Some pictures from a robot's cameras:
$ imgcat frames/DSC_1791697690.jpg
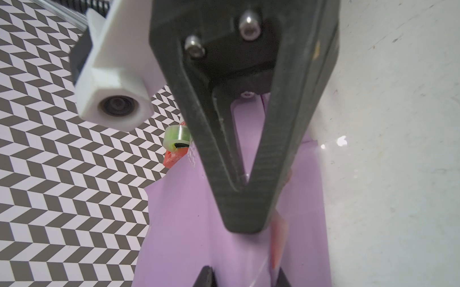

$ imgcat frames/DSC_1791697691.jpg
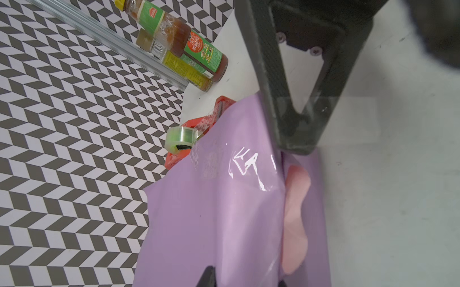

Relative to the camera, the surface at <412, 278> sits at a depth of 91mm.
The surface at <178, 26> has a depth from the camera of 362mm.
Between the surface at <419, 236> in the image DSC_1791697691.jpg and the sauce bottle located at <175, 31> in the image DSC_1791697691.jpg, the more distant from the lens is the sauce bottle located at <175, 31> in the image DSC_1791697691.jpg.
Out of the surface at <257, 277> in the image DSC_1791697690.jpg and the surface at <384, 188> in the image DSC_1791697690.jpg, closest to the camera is the surface at <257, 277> in the image DSC_1791697690.jpg.
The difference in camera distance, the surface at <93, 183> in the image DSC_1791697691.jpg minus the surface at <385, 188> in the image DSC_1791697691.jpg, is 291mm.
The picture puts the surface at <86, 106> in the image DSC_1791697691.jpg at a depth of 490mm.
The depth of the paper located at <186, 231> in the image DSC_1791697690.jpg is 151mm.
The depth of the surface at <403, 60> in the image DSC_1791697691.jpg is 130mm.
